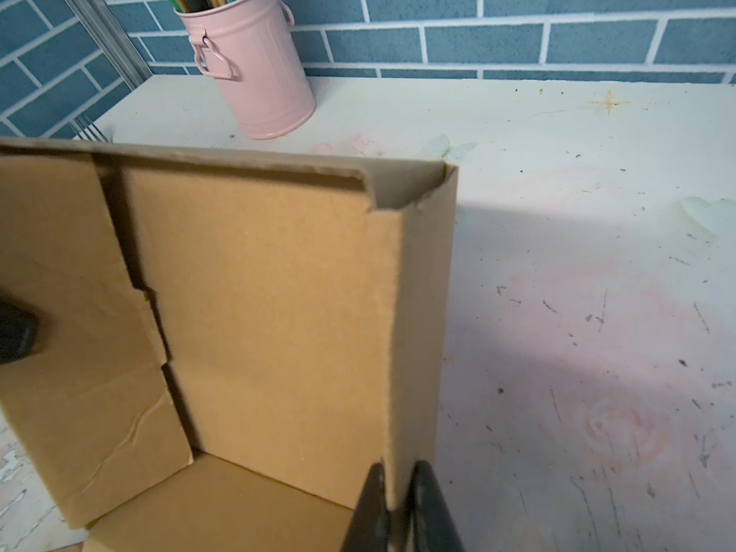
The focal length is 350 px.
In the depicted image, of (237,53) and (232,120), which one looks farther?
(232,120)

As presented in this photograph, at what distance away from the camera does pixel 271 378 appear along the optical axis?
147mm

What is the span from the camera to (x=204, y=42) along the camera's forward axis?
1.099 feet

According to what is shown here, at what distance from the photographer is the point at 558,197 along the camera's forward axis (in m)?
0.26

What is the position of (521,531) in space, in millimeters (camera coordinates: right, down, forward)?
(71, 109, 156)

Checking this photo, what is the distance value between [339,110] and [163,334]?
0.32 metres

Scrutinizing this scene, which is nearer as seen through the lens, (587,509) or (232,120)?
(587,509)

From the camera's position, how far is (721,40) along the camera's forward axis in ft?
0.90

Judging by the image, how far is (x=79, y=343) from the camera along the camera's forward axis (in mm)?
153

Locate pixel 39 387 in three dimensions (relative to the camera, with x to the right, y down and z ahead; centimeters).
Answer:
(-12.7, 4.1, 14.9)

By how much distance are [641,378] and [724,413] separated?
0.04 metres

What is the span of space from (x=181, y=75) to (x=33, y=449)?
1.920 ft

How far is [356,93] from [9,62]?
474 millimetres

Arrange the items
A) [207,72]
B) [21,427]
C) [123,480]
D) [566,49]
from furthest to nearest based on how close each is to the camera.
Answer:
[207,72]
[566,49]
[123,480]
[21,427]

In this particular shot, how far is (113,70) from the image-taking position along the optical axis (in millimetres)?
618

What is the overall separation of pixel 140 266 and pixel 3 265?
0.04m

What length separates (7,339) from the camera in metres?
0.14

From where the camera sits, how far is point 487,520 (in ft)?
0.53

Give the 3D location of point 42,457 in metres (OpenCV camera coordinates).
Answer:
(-0.131, 0.069, 0.155)

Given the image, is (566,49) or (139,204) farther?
(566,49)

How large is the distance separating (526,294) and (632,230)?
8.9cm

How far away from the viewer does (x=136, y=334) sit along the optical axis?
0.16 m

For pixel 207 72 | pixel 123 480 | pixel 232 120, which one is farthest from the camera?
pixel 232 120
